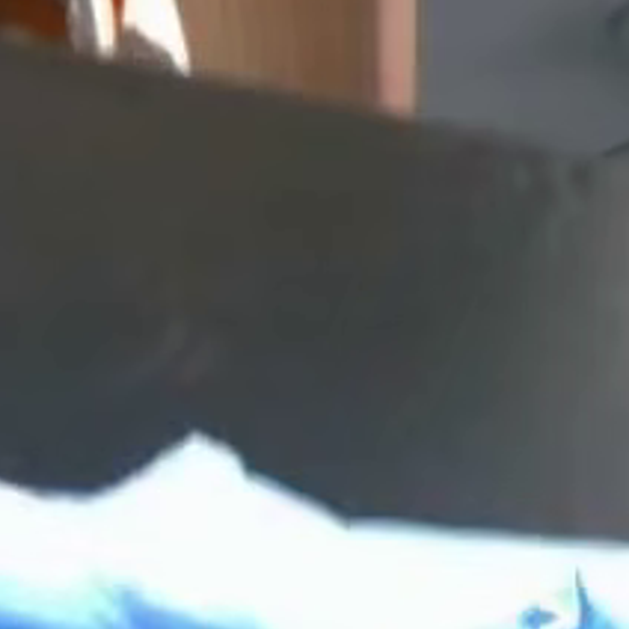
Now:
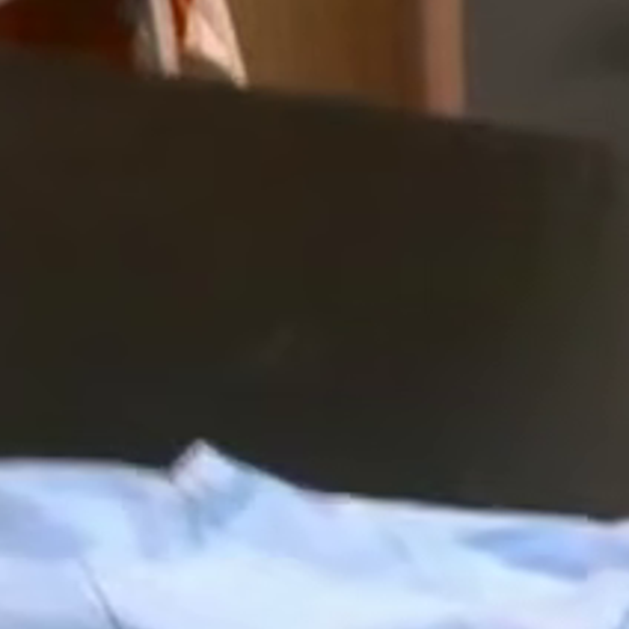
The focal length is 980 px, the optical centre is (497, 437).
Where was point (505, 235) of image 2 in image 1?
[432, 240]
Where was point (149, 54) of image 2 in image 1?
[83, 32]
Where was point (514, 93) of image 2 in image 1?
[472, 86]
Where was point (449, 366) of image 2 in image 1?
[360, 381]
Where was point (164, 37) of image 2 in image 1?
[100, 14]
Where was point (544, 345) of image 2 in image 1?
[464, 361]
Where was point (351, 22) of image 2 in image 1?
[304, 6]
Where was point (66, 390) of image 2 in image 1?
out of view
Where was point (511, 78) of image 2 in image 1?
[469, 71]
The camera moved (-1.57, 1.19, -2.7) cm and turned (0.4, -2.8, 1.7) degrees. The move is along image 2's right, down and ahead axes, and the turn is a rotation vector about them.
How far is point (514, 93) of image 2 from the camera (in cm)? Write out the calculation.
In image 1: (472, 86)
Lens distortion: small
With the camera's turn undone = (472, 86) rotated by (-0.4, 2.8, -1.7) degrees = (510, 94)
Parallax in x = 510 − 514 = -4 px, too small to triangulate
Depth by eye ≈ 273.1 cm
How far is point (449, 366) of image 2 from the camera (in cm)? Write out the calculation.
In image 1: (360, 381)
Lens distortion: small
With the camera's turn undone = (360, 381) rotated by (-0.4, 2.8, -1.7) degrees = (407, 392)
Parallax in x = 407 − 449 = -42 px
Pixels from centre = 407 − 497 = -90 px
Depth = (focal length × move right − pixels from centre × move ahead) ÷ parallax = (980 × (-1.57) − (-90) × (-2.7)) ÷ (-42) = (-1538.6 − 243) ÷ (-42) = -1781.6 ÷ (-42) = 42.4 cm
